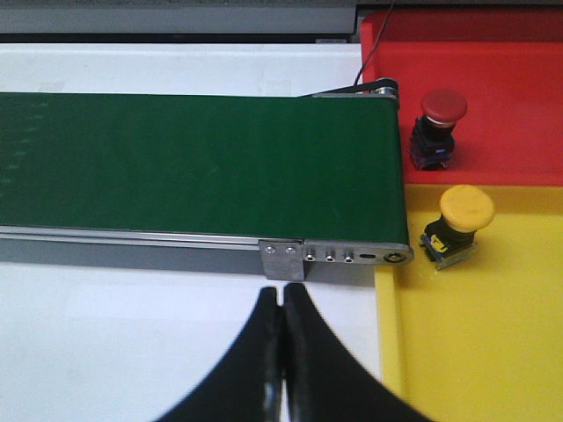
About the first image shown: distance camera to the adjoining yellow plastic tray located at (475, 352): 33.3 cm.
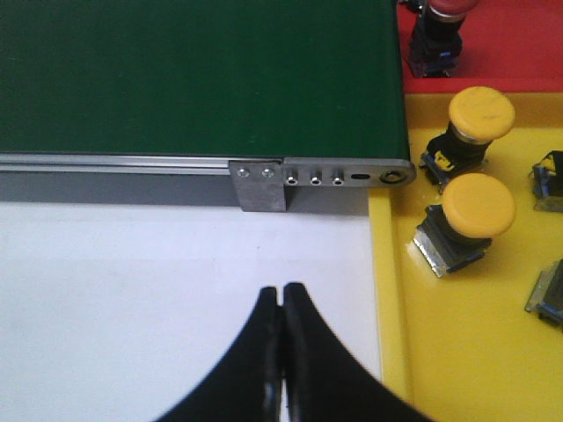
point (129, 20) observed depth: 32.2 cm.
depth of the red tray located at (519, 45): 38.3 cm.
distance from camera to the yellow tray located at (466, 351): 27.5 cm.
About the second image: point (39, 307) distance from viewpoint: 30.3 cm.
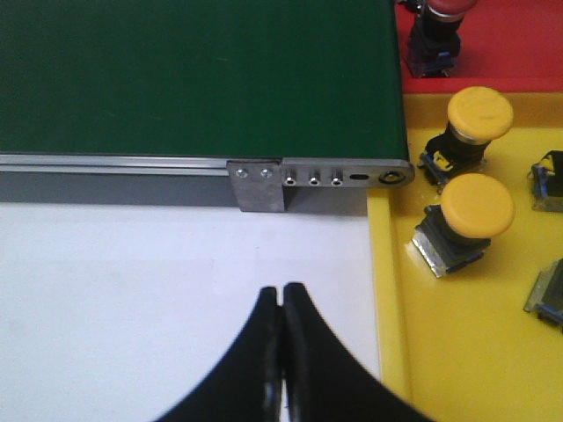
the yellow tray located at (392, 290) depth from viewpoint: 27.0 cm.
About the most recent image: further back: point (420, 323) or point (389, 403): Point (420, 323).
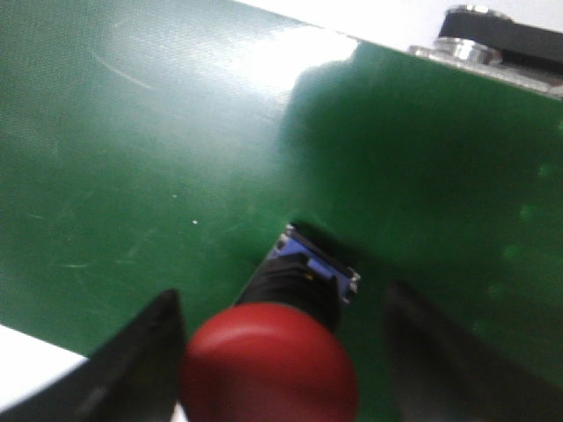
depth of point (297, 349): 8.8 cm.
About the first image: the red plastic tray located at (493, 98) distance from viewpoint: 48.1 cm.
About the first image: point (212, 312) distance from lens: 36.6 cm.
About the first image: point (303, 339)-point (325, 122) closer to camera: Point (303, 339).
